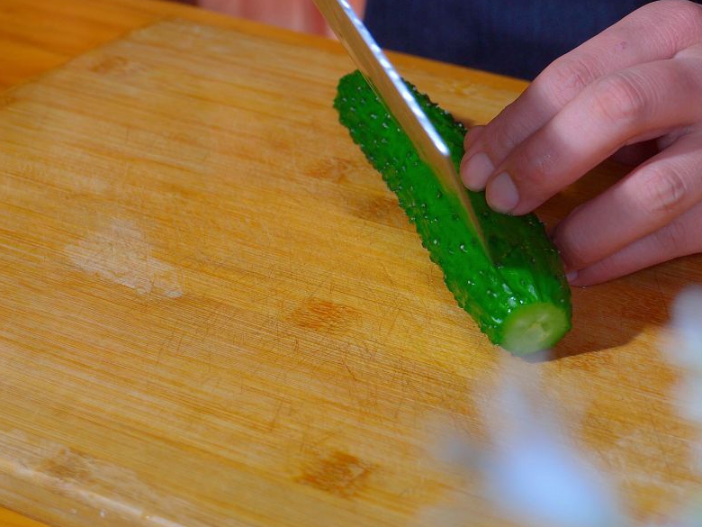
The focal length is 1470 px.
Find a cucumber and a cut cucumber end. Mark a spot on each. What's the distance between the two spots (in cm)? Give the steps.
Cucumber: pixel (449, 237), depth ~ 55.9 cm
Cut cucumber end: pixel (534, 327), depth ~ 53.5 cm
Offset across the image ~ 4.5 cm
Depth offset = 55.9 - 53.5 = 2.4 cm
Total distance = sqrt(offset across the image**2 + depth offset**2) = sqrt(4.5**2 + 2.4**2) = 5.1 cm
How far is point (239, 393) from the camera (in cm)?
52.7
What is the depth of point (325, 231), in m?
0.606
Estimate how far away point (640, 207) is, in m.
0.564
